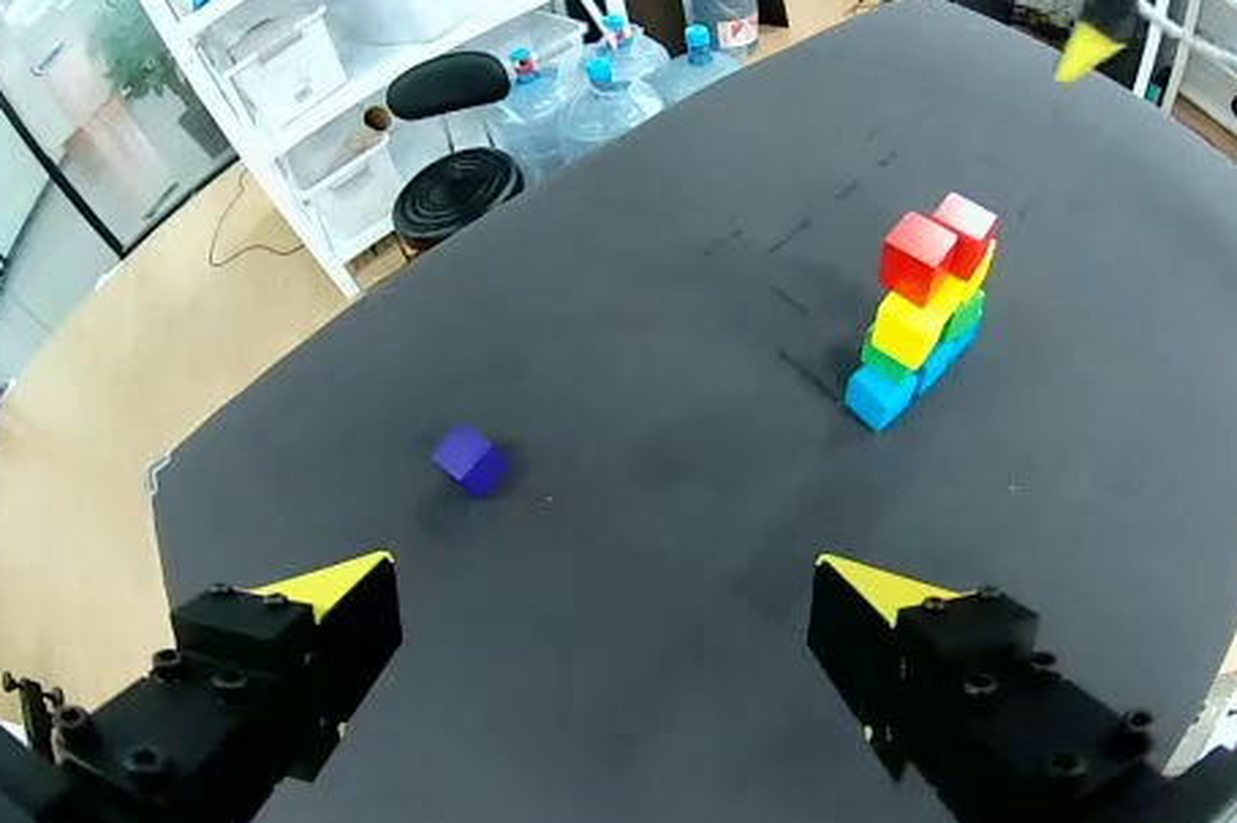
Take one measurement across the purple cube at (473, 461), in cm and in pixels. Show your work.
True size ≈ 4.3 cm
Opposite edges: (447, 435), (497, 485)
Apparent size = √((497 - 447)² + (485 - 435)²) = 71 px
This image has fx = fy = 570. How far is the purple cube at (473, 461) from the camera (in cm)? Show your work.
Distance = focal length · true size / apparent size = 570 · 4.3 / 71 = 34.5 cm
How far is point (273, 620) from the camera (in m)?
0.066
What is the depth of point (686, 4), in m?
1.819
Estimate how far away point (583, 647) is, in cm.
28.1
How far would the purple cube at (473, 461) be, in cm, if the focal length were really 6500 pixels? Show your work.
Distance = focal length · true size / apparent size = 6500 · 4.3 / 71 = 393.7 cm
